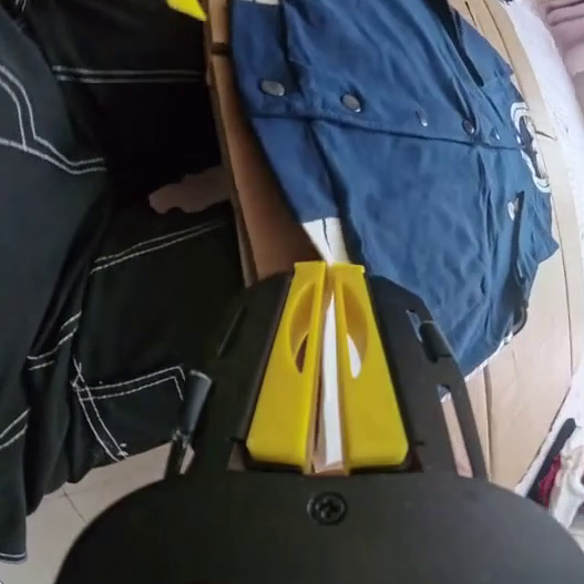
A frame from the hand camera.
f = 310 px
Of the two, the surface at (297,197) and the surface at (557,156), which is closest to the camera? The surface at (297,197)
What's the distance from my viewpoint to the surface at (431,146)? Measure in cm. Approximately 40.1 centimetres
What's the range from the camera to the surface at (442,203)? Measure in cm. Approximately 40.5 centimetres
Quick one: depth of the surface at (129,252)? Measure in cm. Approximately 28.3 centimetres
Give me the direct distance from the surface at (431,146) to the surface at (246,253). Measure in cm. Approximately 32.5 centimetres
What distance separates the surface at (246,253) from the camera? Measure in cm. Approximately 29.2 centimetres
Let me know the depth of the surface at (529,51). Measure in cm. Approximately 97.8 centimetres
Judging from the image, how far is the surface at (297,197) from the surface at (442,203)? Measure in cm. Approximately 24.1 centimetres
